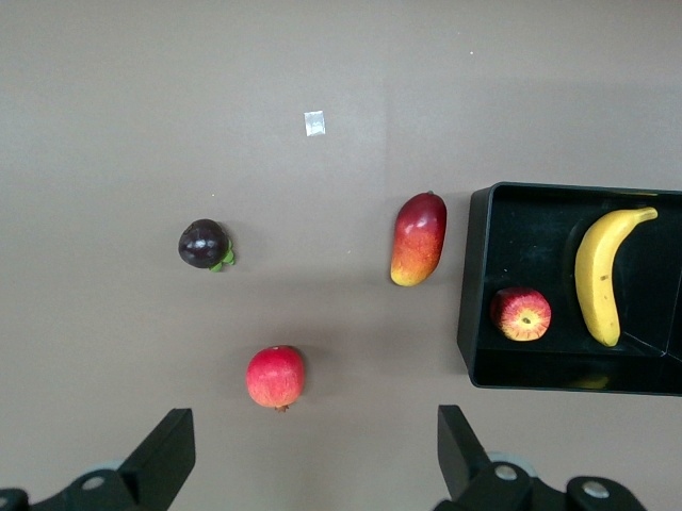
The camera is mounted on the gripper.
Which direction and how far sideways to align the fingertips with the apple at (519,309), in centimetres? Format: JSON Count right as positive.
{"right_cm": 22.6}
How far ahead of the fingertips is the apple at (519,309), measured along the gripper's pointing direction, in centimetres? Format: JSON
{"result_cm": 34.2}
